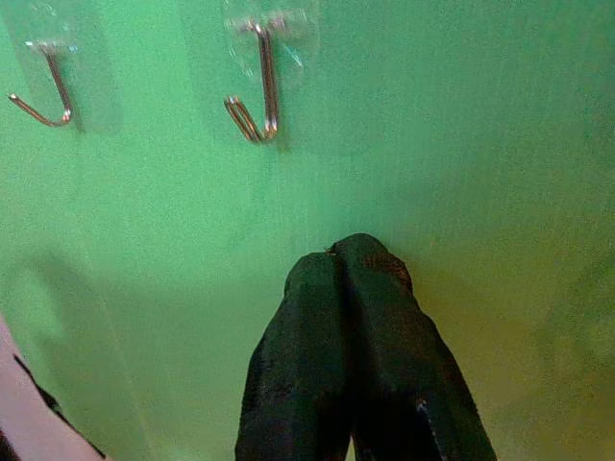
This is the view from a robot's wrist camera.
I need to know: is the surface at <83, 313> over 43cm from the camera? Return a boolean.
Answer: false
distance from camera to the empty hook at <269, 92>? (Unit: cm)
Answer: 9.1cm
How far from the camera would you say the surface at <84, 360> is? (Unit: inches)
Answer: 9.3in
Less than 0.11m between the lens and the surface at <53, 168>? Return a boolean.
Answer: false
